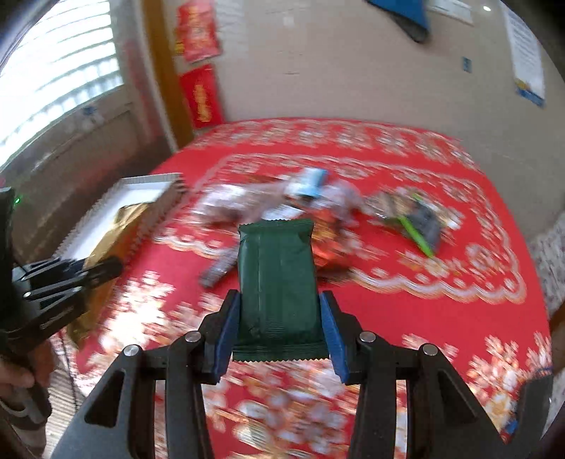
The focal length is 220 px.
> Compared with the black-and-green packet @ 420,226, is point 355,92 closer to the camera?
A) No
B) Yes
A
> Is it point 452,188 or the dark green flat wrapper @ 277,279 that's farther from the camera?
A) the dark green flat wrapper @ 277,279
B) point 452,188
B
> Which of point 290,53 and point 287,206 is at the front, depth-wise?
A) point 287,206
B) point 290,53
A
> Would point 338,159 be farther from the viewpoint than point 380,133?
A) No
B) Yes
A
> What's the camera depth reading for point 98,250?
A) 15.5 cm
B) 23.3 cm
A
